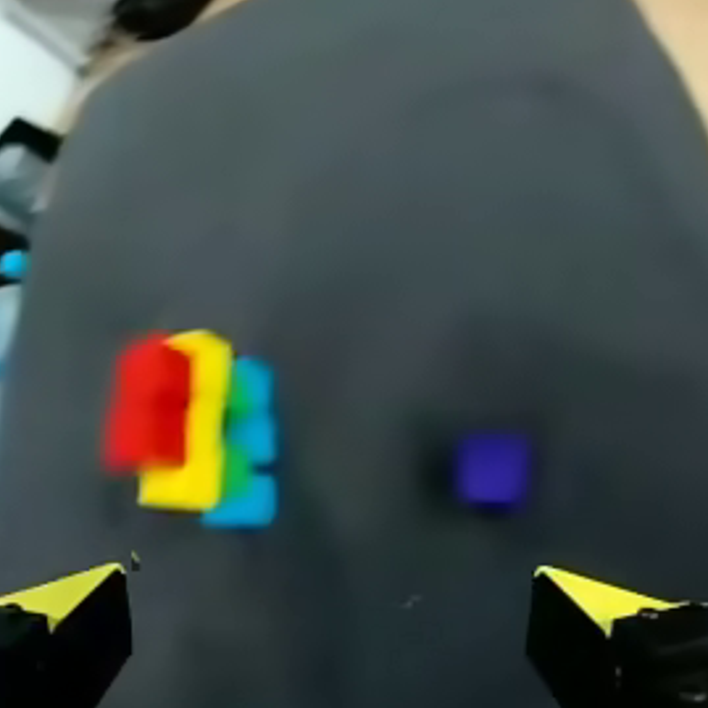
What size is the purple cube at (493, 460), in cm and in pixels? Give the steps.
Real size ≈ 3.6 cm
Edge pixels: (493, 432), (493, 506)
Size in pixels = 506 − 432 = 74 px
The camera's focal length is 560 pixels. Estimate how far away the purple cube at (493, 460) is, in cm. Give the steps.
Distance = focal length × real size / size in pixels = 560 × 3.6 / 74 = 27.2 cm
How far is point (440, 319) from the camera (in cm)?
32.9
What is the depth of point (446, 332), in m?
0.324
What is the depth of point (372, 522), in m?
0.311
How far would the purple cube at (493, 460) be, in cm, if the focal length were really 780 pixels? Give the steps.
Distance = focal length × real size / size in pixels = 780 × 3.6 / 74 = 37.9 cm
